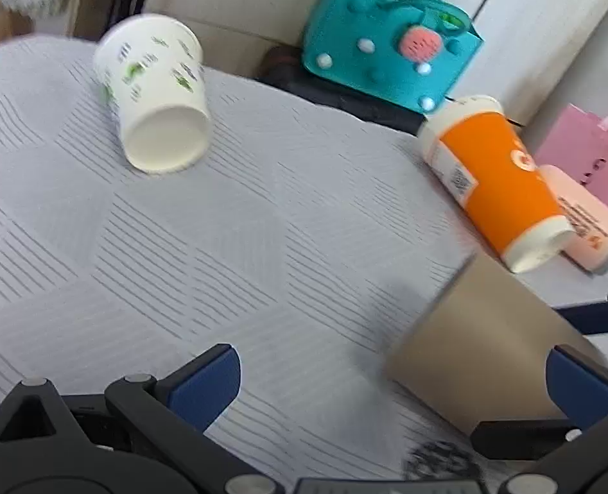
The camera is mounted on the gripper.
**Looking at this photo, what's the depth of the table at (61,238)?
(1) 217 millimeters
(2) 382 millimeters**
1

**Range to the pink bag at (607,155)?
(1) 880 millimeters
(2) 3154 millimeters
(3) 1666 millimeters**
1

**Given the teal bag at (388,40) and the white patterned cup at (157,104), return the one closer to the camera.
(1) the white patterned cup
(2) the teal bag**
1

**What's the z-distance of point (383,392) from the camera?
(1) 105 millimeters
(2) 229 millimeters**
2

